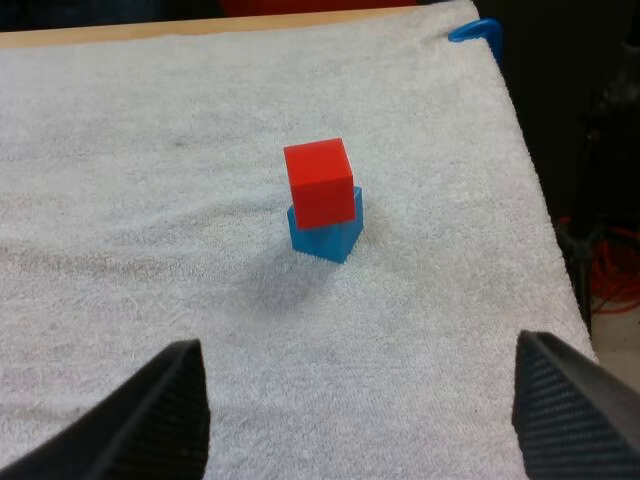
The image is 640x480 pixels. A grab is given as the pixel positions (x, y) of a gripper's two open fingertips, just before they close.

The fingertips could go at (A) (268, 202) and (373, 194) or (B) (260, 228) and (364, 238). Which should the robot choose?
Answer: A

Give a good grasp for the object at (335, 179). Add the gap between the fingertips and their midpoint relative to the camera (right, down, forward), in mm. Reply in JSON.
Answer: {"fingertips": [[277, 176], [370, 216]], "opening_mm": 77, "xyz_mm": [-4, -36, 412]}

